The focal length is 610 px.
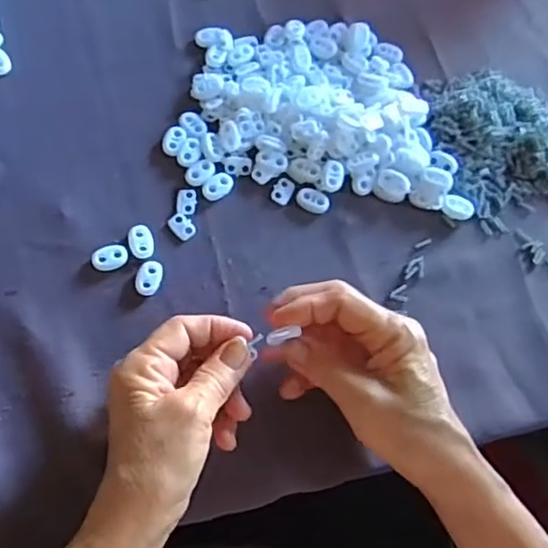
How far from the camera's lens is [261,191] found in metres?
0.423

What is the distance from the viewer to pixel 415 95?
0.475 meters

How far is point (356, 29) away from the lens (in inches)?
18.40

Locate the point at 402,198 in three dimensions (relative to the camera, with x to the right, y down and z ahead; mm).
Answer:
(86, -55, 435)

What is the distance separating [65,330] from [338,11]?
13.28 inches

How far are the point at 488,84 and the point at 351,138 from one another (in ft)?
0.397

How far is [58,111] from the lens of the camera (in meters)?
0.415

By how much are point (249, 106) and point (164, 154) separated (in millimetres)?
70

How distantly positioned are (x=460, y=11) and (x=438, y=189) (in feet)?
0.593

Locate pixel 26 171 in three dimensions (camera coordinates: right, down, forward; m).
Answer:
(-0.170, -0.071, 0.396)

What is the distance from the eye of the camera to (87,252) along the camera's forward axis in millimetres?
385

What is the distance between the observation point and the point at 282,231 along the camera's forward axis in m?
0.417

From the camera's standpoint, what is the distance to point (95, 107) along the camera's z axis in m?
0.421

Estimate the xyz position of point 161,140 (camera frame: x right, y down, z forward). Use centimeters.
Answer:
(-8.2, -9.6, 42.0)

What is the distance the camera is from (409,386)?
31.9 cm

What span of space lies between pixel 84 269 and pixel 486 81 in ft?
1.073

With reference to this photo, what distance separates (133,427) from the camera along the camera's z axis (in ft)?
0.945
